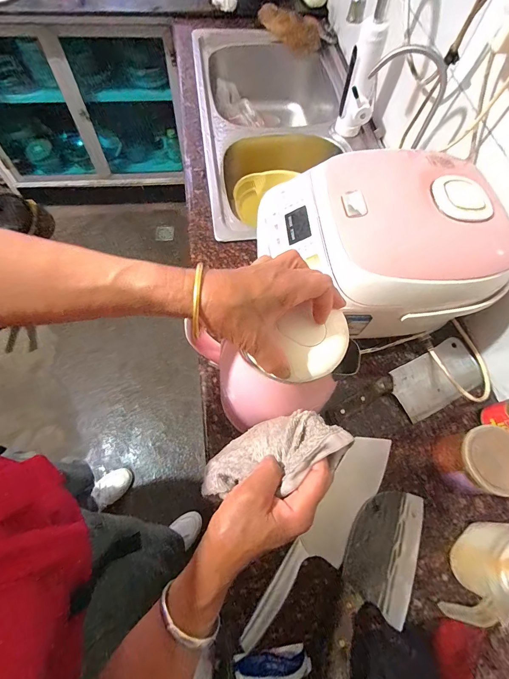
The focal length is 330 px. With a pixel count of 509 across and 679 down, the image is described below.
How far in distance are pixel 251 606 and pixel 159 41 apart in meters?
1.65

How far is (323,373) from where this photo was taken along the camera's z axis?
0.977 ft

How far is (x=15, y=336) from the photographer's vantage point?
1368mm

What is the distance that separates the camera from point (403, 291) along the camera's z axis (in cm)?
41.4

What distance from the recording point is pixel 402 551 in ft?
1.45

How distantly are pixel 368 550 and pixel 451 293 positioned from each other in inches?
14.07

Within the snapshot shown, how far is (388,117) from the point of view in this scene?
79.0 cm

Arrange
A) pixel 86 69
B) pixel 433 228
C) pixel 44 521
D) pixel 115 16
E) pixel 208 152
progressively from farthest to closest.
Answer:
pixel 86 69 → pixel 115 16 → pixel 208 152 → pixel 433 228 → pixel 44 521

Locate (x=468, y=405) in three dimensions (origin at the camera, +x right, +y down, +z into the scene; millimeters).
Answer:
(359, 111, 546)

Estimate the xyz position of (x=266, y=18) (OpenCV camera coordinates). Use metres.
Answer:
(0.037, -0.989, 1.000)

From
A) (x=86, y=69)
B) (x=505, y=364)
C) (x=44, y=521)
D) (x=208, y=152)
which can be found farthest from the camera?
(x=86, y=69)

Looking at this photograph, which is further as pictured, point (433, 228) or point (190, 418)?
point (190, 418)

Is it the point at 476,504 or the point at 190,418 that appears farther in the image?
the point at 190,418

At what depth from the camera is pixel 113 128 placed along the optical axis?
152.7 cm

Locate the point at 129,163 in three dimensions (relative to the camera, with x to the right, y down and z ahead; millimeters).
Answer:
(-667, -937, 1734)

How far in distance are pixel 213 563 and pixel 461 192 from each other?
1.689 ft

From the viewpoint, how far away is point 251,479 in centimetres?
26.2

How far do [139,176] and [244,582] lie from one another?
178.2cm

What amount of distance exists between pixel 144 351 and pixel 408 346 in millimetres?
1112

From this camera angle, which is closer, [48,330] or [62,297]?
[62,297]

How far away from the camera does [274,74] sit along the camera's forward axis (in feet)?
3.51

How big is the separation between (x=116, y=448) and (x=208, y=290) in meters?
1.19

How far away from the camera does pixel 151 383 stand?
4.403ft
